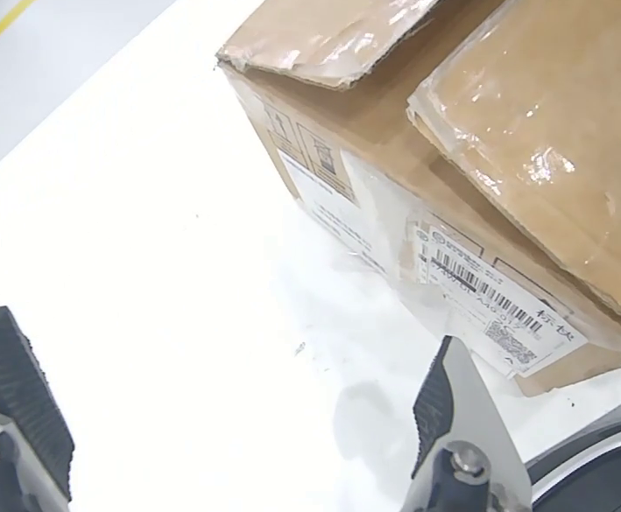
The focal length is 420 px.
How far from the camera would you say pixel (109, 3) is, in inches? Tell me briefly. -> It's roughly 64.1 inches from the lens.
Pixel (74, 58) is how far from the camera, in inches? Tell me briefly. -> 61.6 inches, roughly.
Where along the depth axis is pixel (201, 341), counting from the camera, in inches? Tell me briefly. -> That's 14.1 inches.
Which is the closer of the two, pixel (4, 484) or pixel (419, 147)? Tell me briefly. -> Should be pixel (4, 484).
